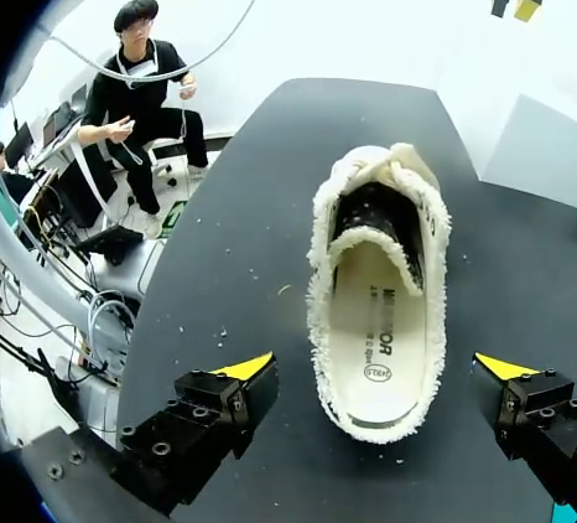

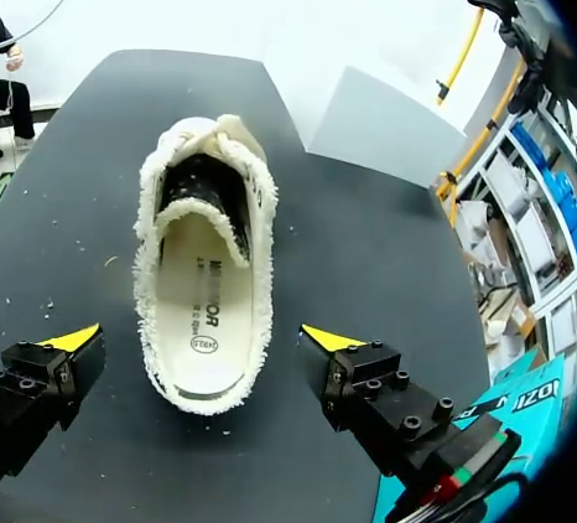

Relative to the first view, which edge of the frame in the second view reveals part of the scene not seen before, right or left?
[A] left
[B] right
B

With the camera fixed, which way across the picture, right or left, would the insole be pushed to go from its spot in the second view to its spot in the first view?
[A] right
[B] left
A

